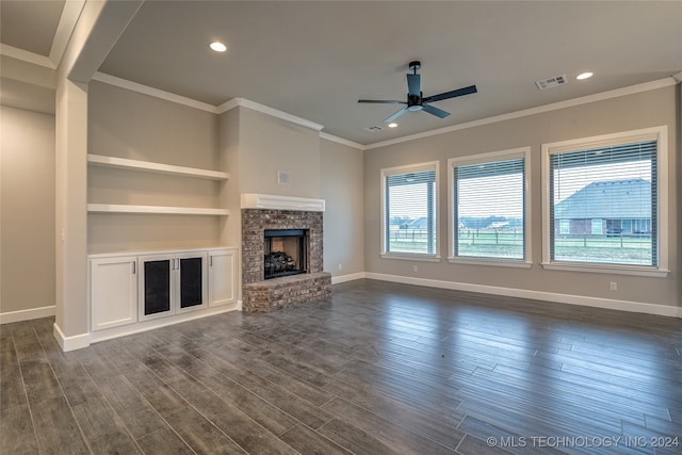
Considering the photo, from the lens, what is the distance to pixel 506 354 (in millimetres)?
3084

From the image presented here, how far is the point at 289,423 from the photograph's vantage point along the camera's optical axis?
6.64ft

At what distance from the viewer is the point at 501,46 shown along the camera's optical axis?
341 cm

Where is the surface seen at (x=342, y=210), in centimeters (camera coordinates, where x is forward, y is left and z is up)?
(710, -4, 38)

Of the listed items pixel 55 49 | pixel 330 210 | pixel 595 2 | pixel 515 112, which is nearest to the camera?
pixel 595 2

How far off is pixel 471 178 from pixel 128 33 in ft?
18.1

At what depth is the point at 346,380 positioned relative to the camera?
2.58 metres

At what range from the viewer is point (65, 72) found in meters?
3.22

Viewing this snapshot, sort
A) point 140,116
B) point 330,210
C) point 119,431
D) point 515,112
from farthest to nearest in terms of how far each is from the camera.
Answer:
point 330,210
point 515,112
point 140,116
point 119,431

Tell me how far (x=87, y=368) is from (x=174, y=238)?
2.09m

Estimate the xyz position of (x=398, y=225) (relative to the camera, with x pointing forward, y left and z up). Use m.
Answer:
(7.17, -1.28, 0.05)

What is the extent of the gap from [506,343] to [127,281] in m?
4.29

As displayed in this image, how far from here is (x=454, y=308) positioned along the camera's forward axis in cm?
477

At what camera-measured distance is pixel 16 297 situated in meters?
4.20

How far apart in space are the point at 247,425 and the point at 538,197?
5364 millimetres

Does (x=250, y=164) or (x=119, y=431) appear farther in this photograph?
(x=250, y=164)

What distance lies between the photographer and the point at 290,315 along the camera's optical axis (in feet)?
14.7

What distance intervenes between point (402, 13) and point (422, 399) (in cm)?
322

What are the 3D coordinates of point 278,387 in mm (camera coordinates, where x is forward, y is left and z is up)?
(2475, 484, -1242)

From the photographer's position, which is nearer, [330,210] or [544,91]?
[544,91]

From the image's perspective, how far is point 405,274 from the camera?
6.91m

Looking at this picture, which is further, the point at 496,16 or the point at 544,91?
the point at 544,91

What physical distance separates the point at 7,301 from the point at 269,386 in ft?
13.5
